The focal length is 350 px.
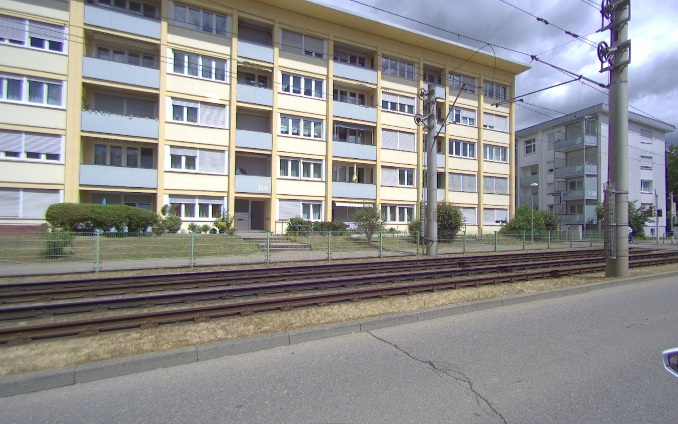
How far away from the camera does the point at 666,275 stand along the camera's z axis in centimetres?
947

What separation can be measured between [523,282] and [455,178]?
20.8 meters

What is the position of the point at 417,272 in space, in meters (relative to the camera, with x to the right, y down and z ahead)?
(2.22, 1.64, 10.18)

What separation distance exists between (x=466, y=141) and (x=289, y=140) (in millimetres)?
15359

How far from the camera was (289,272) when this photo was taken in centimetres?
974

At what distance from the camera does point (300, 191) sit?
22530 mm

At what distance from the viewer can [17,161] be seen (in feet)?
54.3

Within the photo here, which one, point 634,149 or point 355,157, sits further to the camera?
point 634,149

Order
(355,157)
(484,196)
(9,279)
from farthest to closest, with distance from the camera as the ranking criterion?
(484,196), (355,157), (9,279)

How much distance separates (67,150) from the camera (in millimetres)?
17160

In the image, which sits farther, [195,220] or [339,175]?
[339,175]

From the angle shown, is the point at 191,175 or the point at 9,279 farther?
the point at 191,175

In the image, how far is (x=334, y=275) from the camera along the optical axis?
10163 mm

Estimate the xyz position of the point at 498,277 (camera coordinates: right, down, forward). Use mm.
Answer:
(4380, 1682, 9701)

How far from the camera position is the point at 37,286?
816cm

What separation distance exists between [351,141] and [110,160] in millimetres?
14384

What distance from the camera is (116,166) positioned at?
59.3ft

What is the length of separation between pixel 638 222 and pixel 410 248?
106 feet

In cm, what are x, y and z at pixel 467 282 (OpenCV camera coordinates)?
(327, 171, 906)

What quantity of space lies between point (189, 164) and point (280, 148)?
5.39m

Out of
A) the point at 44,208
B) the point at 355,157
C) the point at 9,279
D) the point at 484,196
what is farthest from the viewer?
the point at 484,196

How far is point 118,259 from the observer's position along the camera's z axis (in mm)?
11903

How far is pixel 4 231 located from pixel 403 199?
73.8ft
